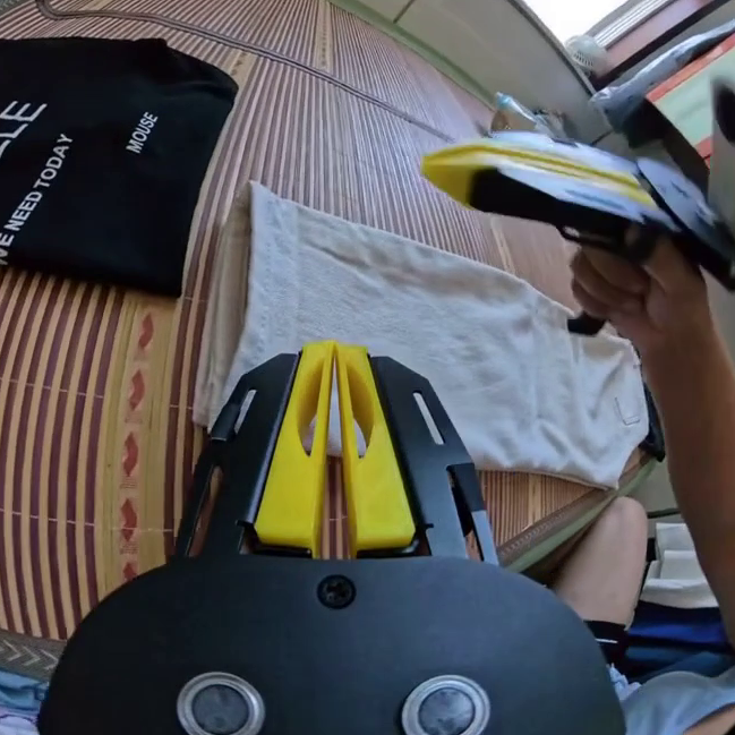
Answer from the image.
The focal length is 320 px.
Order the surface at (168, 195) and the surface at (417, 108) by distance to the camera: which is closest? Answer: the surface at (168, 195)
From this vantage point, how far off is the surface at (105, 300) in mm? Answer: around 164 mm
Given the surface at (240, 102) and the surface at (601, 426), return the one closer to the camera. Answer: the surface at (240, 102)
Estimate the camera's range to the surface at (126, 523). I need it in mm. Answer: around 140 mm
